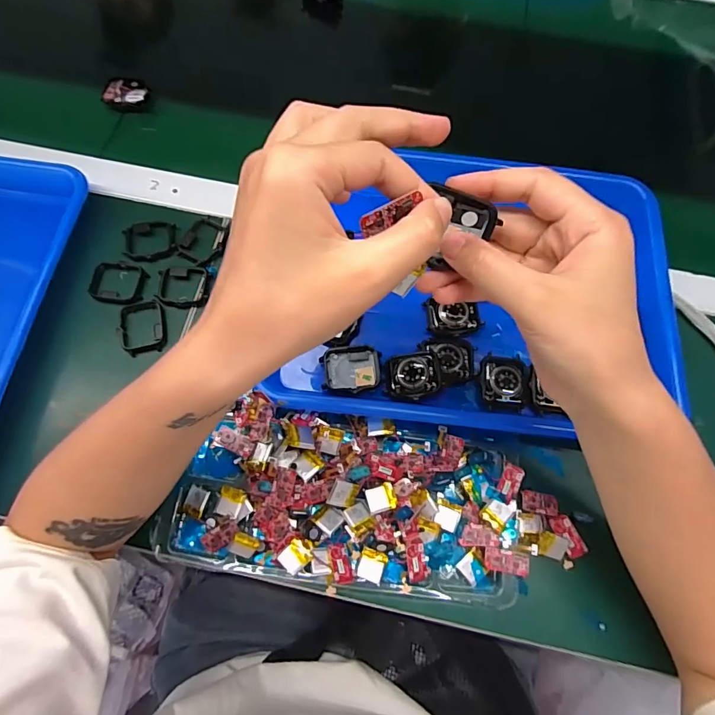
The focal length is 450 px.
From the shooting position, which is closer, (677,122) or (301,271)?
(301,271)

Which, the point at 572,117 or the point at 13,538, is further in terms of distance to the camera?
the point at 572,117

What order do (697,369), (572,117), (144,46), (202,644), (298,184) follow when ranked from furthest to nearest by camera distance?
(572,117), (144,46), (202,644), (697,369), (298,184)

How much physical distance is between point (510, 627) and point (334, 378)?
0.222 meters

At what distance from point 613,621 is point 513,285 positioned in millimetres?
268

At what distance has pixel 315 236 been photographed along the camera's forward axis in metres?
0.166

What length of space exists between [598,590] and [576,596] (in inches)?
0.60

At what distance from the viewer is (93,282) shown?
1.314 ft

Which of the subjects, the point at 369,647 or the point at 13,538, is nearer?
the point at 13,538

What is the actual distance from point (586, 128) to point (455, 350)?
1.747 metres

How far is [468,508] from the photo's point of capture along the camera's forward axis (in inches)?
13.12

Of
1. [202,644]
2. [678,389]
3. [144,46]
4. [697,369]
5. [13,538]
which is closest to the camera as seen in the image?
[13,538]

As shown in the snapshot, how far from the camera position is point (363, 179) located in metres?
0.179

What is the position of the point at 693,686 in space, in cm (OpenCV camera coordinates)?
(20.1, 19.8, 27.2)

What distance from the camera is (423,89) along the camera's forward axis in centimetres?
104.4

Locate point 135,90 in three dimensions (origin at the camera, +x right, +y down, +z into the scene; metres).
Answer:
(-0.230, -0.275, 0.471)

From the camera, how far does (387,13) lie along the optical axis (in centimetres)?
94.5

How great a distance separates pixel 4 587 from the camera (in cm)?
23.0

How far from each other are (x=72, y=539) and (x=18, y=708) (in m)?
0.081

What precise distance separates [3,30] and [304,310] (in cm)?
137.6

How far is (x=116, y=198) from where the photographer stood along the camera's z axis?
420 mm

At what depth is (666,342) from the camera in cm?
35.5

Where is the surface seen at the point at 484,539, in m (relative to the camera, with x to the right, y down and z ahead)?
(0.091, 0.131, 0.325)
